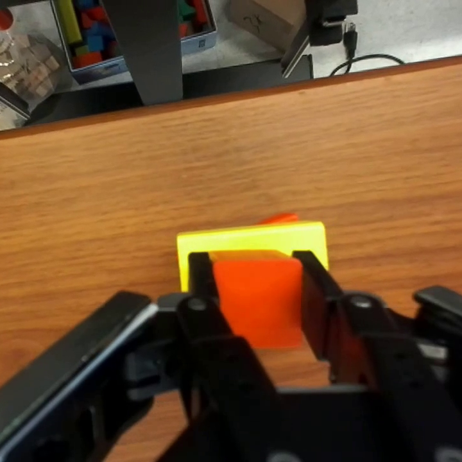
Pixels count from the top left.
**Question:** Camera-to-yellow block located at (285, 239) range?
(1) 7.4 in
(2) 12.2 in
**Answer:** (1) 7.4 in

